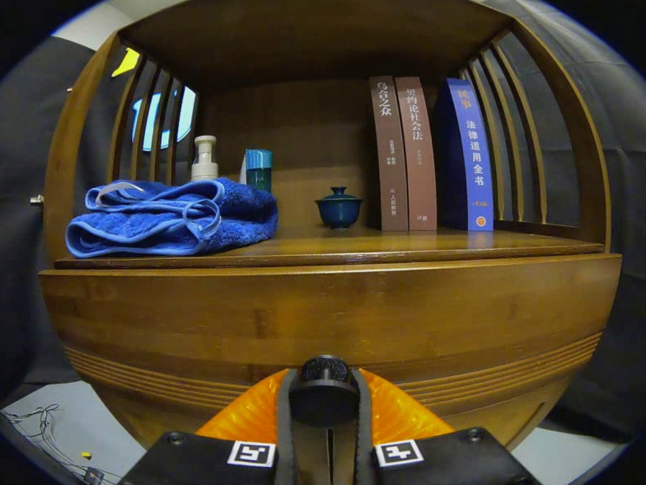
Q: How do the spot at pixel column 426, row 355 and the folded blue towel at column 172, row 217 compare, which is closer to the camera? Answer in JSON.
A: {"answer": "spot at pixel column 426, row 355"}
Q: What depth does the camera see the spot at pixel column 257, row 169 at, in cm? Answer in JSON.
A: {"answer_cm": 36.6}
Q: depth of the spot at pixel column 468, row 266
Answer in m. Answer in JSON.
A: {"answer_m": 0.143}
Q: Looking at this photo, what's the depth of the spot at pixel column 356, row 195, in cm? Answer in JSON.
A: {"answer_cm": 48.7}
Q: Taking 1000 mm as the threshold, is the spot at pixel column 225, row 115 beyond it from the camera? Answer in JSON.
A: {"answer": false}
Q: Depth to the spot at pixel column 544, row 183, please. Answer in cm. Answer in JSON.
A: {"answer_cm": 23.8}
